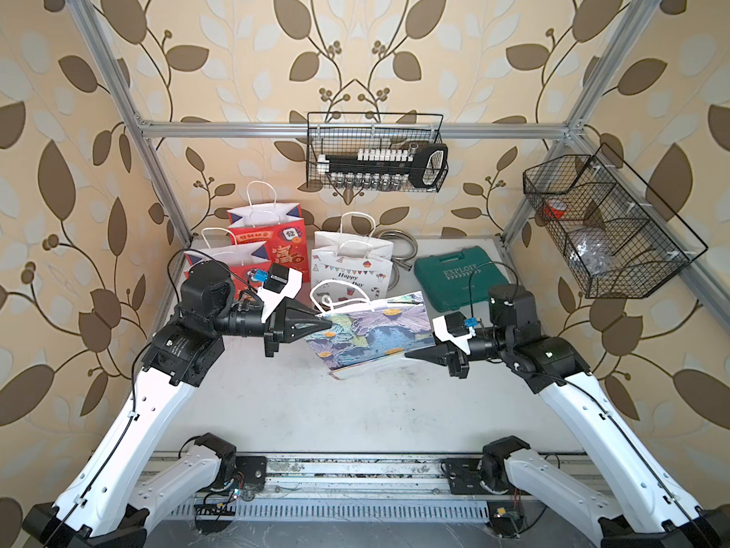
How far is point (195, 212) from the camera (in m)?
1.185
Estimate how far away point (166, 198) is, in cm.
110.1
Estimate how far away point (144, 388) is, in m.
0.431
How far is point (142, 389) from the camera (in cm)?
43.1
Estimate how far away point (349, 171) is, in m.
0.862
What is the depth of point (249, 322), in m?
0.507
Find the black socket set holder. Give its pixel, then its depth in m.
(379, 169), 0.863 m
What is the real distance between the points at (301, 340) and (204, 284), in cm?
18.2
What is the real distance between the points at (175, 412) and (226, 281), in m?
0.183
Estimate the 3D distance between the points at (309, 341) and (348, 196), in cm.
67.1
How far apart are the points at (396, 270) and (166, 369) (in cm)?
81.9
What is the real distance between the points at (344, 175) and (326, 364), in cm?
48.8
